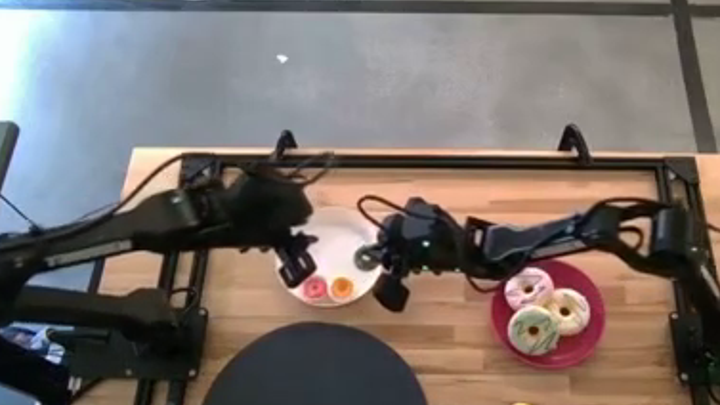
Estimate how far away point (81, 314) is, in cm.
80.9
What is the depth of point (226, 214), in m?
0.775
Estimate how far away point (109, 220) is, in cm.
72.5
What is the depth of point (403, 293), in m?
0.973
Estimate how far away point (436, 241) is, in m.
0.866
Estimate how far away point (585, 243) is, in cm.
77.7
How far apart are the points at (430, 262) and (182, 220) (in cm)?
36.9
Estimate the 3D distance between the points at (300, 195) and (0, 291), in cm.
37.2
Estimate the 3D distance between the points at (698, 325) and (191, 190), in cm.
75.0
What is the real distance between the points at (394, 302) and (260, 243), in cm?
22.6
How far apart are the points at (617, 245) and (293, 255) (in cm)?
45.0
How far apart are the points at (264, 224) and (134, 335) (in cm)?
26.5
